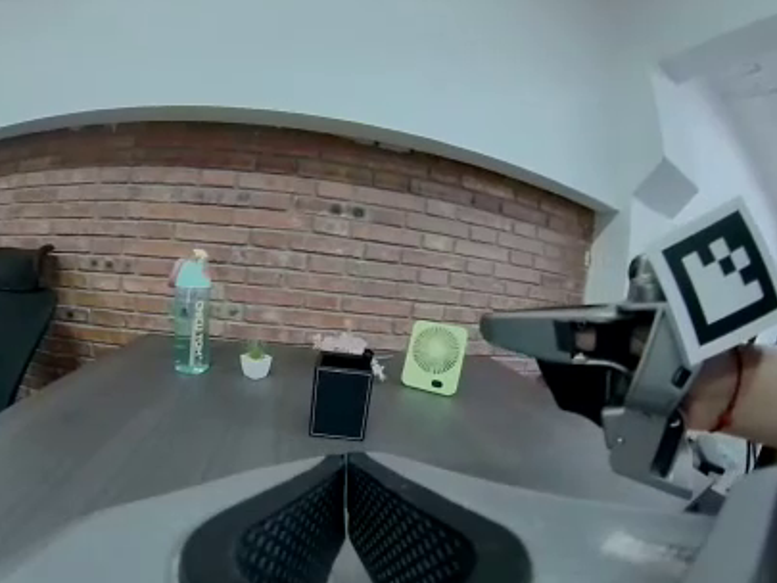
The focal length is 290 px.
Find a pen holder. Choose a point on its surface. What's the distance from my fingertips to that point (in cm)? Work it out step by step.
Where the fingertips would meet: at (374, 445), depth ≈ 11.0 cm
Pen holder: at (340, 396), depth ≈ 42.9 cm
Forward = object depth - fingertip depth = 42.9 - 11.0 = 31.9 cm
Right of the fingertips ≈ -3.0 cm
Down from the fingertips ≈ 7.3 cm
Distance = sqrt(forward^2 + right^2 + down^2) = sqrt(31.9^2 + (-3.0)^2 + 7.3^2) = 32.9 cm
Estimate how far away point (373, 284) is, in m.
0.95
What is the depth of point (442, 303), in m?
1.00
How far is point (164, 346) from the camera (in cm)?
73.6
